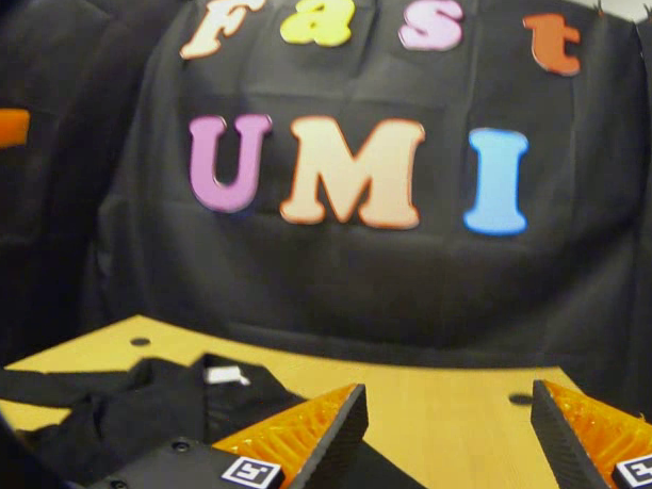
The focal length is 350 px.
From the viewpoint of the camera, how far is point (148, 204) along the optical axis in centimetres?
110.0

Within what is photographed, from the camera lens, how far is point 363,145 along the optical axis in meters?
0.904

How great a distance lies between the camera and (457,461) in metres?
0.373

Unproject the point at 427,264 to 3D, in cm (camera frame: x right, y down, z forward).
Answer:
(26.0, 5.8, 87.5)

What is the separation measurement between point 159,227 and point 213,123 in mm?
412

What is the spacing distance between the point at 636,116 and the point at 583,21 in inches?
17.20

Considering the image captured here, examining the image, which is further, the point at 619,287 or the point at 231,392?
the point at 619,287

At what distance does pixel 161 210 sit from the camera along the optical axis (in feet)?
3.575

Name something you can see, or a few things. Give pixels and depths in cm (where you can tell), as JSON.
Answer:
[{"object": "garment", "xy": [131, 411]}, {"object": "table", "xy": [429, 417], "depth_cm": 49.9}]

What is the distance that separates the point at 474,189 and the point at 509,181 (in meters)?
0.098

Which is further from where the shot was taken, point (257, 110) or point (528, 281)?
point (257, 110)

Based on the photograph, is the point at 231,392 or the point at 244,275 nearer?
the point at 231,392

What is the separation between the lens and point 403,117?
0.876 m

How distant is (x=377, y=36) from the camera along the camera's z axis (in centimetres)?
90.4

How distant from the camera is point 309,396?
0.589 metres

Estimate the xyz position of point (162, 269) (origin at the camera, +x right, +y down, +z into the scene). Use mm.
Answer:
(-575, 83, 1108)

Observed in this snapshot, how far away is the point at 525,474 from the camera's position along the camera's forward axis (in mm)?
313

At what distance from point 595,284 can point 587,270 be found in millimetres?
55
